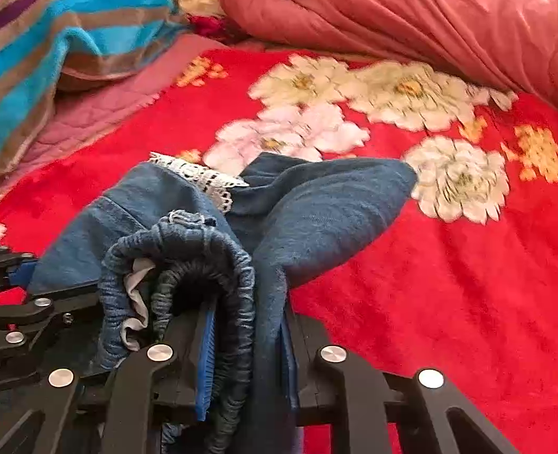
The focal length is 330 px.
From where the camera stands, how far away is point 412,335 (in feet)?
0.570

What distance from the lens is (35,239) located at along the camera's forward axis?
0.290 m

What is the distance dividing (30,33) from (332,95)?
1.678 ft

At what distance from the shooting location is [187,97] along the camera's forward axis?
0.470 meters

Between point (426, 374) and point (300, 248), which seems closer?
point (426, 374)

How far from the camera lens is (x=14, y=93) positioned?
1.187 ft

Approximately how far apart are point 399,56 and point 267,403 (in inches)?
19.35

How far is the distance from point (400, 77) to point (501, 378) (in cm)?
36.4

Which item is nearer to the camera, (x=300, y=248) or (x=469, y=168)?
(x=300, y=248)

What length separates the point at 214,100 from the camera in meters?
0.437

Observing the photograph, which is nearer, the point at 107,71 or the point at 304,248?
the point at 304,248

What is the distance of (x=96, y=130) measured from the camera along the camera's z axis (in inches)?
19.52

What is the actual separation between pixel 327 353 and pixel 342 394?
0.045 feet

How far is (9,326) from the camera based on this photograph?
87 millimetres

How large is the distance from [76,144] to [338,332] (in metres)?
0.534

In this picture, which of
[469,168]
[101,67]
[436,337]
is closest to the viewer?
[436,337]

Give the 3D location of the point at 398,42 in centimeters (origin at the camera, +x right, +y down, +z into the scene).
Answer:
(18.7, -27.2, 40.8)

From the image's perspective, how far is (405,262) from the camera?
0.687 ft

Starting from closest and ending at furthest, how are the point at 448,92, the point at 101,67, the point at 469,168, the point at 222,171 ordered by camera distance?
the point at 469,168 < the point at 222,171 < the point at 448,92 < the point at 101,67

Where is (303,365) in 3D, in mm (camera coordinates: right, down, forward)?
(7, 35, 78)

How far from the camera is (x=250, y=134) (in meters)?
0.347

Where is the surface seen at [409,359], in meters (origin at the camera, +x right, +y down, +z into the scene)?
(0.075, 0.075, 0.164)
